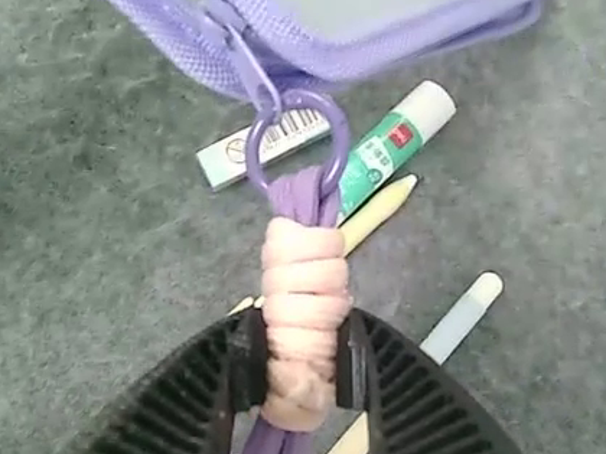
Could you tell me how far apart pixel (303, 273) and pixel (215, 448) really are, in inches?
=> 1.7
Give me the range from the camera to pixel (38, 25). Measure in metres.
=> 0.273
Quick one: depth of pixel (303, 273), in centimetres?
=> 13.1
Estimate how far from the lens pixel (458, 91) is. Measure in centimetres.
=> 29.1
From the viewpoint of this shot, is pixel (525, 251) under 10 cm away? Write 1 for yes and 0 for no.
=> 0
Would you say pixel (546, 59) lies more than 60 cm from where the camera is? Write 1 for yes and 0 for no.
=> 0
